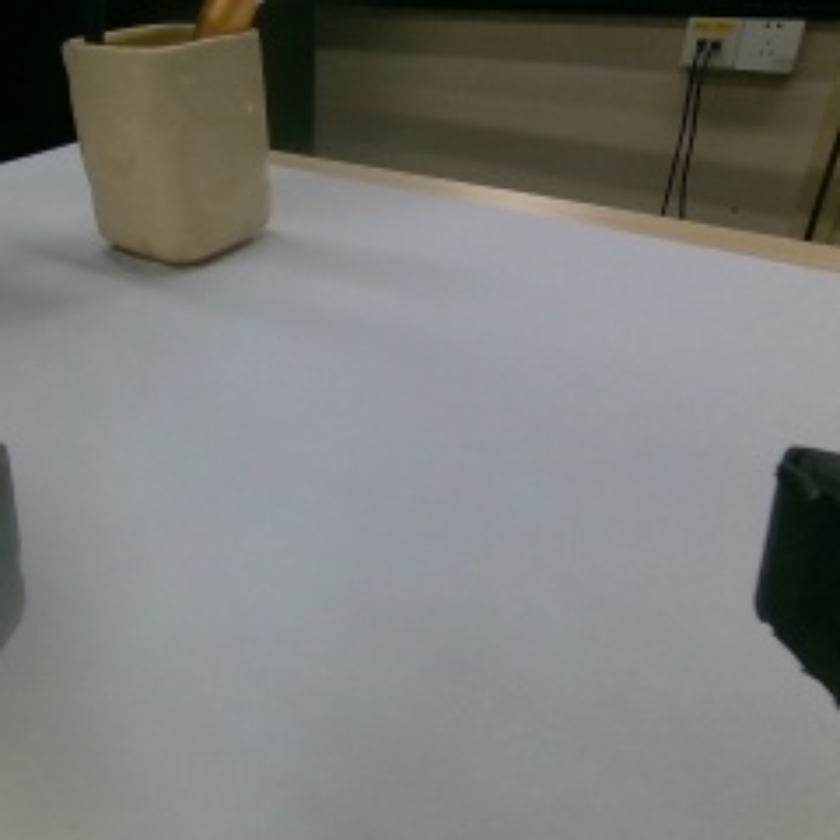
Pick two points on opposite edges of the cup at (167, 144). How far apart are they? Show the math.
True span ≈ 9.7 cm
Endpoints: (82, 157), (265, 131)
Span in pixels = √((265 - 82)² + (157 - 131)²) = 185 px
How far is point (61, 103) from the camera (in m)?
0.912
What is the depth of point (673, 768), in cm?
15.9
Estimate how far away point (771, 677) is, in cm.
17.7
